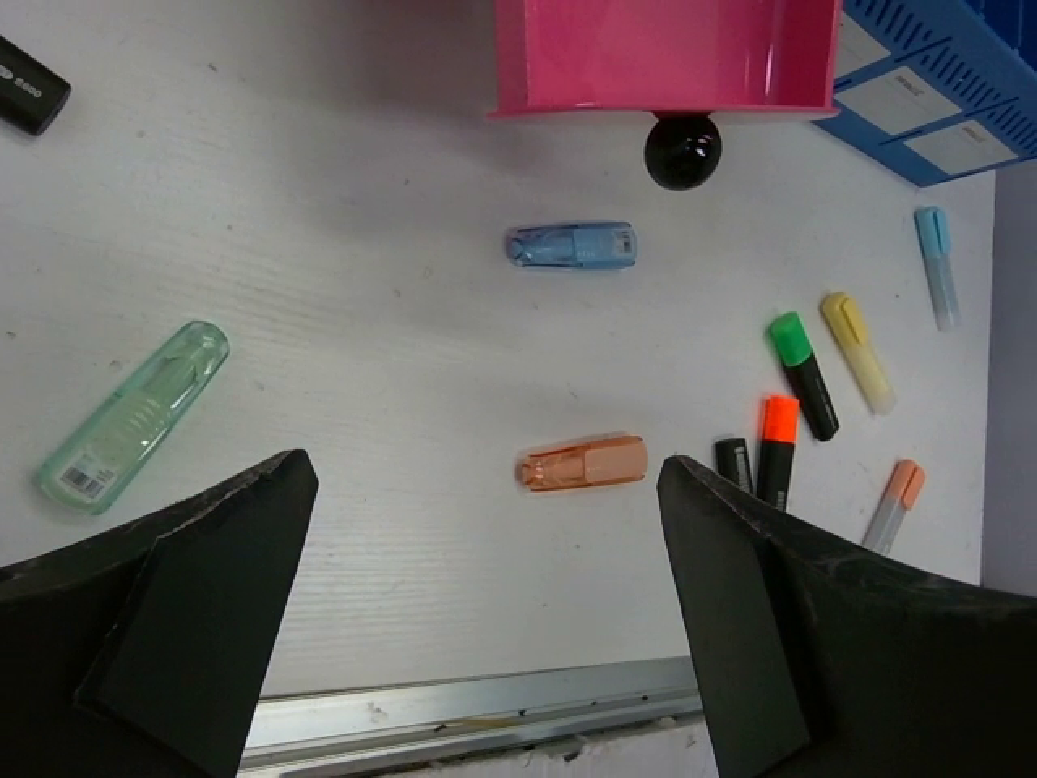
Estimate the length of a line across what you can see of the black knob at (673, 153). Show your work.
Actual span ≈ 3.0 cm
Opposite edges: (645, 153), (720, 153)
Apparent span = 720 - 645 = 75 px
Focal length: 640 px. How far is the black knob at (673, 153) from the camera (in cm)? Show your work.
Depth = focal length × actual span / apparent span = 640 × 3.0 / 75 = 25.6 cm
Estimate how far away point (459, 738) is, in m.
0.33
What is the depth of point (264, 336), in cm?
27.8
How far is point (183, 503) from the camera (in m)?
0.11
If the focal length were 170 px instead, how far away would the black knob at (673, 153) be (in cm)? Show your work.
Depth = focal length × actual span / apparent span = 170 × 3.0 / 75 = 6.8 cm
